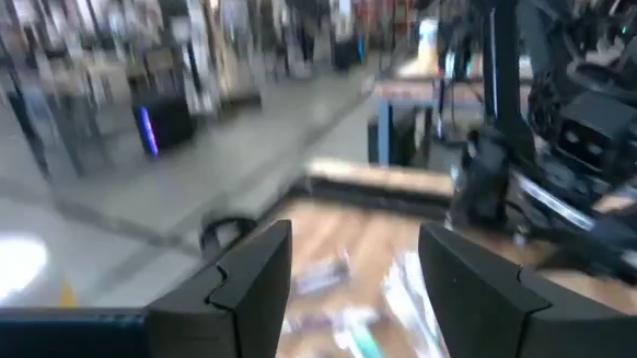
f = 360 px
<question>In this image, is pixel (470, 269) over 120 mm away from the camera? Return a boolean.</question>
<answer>False</answer>
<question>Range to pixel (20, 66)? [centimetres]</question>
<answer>323.3</answer>
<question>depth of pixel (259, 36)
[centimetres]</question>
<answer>483.7</answer>
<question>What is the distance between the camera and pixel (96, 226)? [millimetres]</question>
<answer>2434</answer>
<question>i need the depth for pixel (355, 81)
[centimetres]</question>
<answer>517.8</answer>
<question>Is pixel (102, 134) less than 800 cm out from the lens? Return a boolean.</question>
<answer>True</answer>
